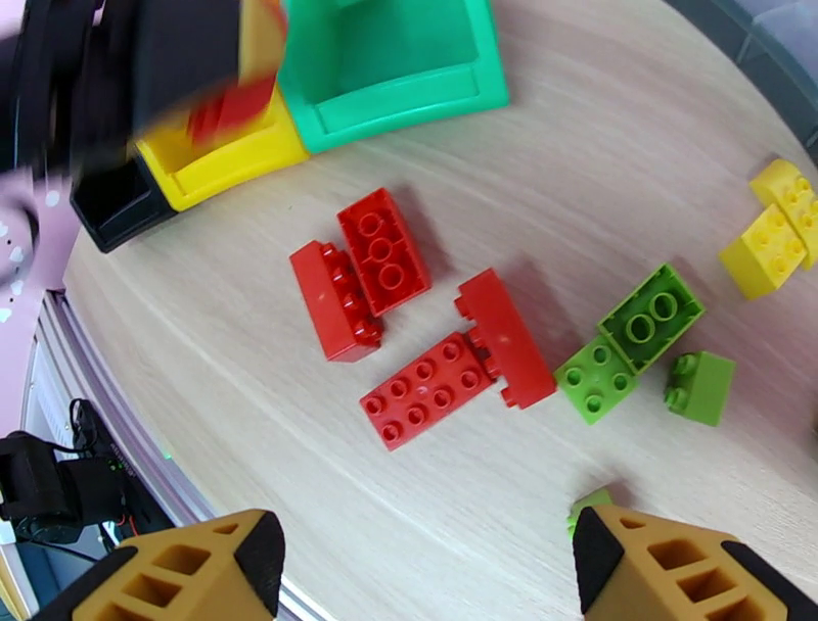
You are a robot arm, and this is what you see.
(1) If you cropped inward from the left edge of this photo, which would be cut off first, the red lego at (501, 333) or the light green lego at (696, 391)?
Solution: the red lego
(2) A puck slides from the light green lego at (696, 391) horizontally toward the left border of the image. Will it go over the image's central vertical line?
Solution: yes
